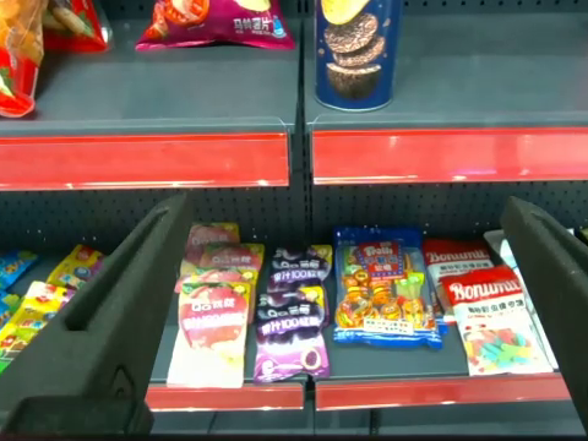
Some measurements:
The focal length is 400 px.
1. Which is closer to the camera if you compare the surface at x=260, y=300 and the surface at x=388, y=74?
The surface at x=388, y=74.
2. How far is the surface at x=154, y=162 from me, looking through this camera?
306mm or so.
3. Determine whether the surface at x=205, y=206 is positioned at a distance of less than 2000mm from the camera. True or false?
True.
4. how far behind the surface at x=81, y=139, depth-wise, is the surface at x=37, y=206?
By about 436mm.
